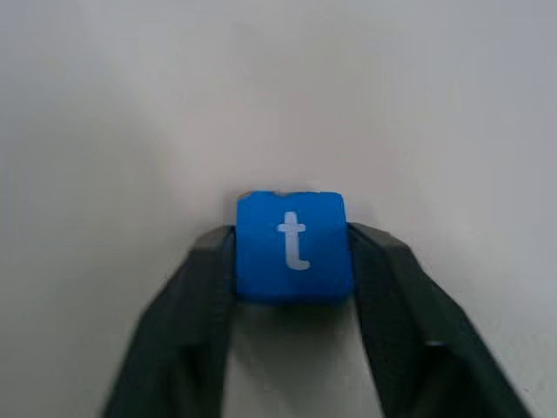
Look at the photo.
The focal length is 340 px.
### What would you say the width of the blue block seen at 292,250 is (meters)?
around 0.030 meters

